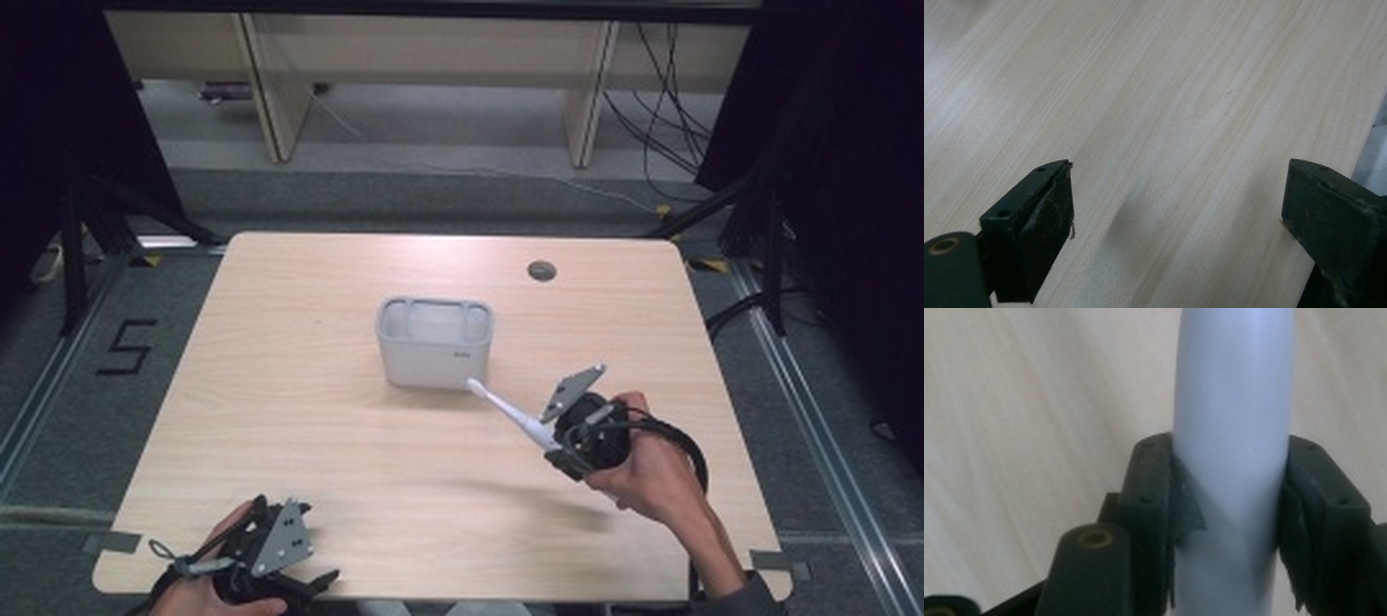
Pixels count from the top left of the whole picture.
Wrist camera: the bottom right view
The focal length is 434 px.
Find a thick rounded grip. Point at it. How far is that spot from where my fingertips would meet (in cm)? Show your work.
Where the fingertips would meet: at (1217, 463), depth ~ 11.2 cm
Thick rounded grip: at (1233, 400), depth ~ 8.1 cm
Forward = object depth - fingertip depth = 8.1 - 11.2 = -3.1 cm
Right of the fingertips ~ 0.0 cm
Down from the fingertips ~ -1.4 cm
Total distance = sqrt(forward**2 + right**2 + down**2) = sqrt((-3.1)**2 + 0.0**2 + (-1.4)**2) = 3.4 cm
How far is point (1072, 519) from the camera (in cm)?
18.5
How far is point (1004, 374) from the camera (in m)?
0.19
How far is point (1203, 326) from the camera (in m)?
0.08
